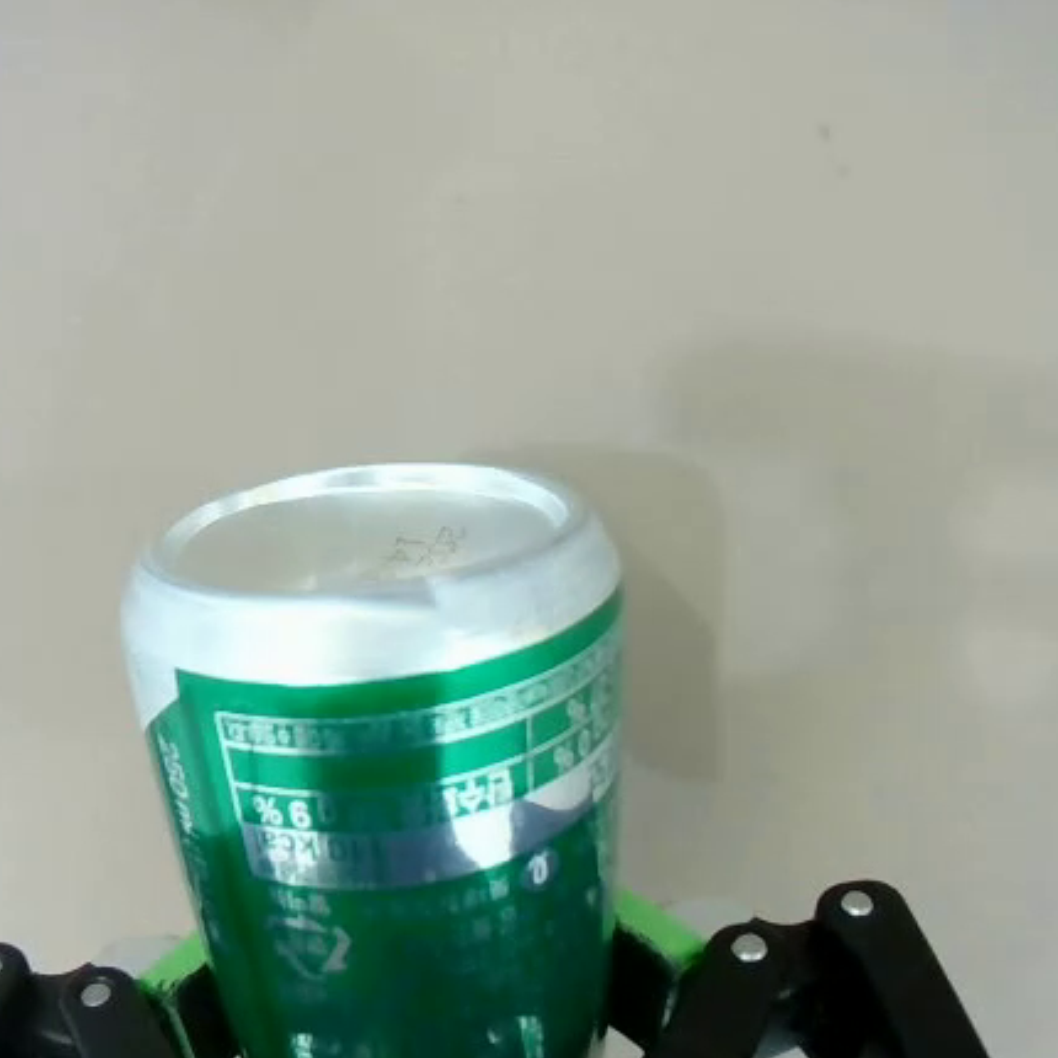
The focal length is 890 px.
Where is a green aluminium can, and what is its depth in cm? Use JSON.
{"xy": [372, 653], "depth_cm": 7.4}
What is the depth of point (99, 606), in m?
0.200
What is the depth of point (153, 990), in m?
0.104
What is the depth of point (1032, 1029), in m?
0.151
